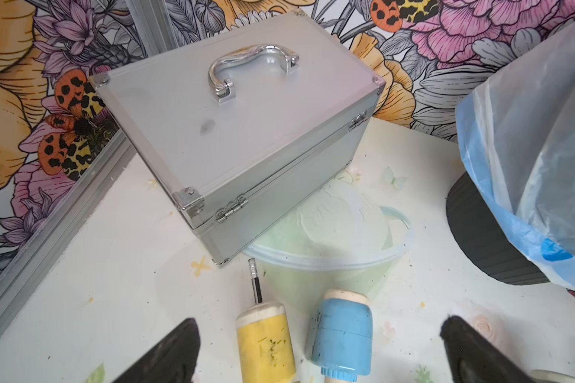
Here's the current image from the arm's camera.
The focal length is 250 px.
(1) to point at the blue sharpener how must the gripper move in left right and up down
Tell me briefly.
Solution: About 0.5 inches right and 5.1 inches down.
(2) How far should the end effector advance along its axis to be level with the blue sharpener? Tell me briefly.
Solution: Something like 3.2 inches.
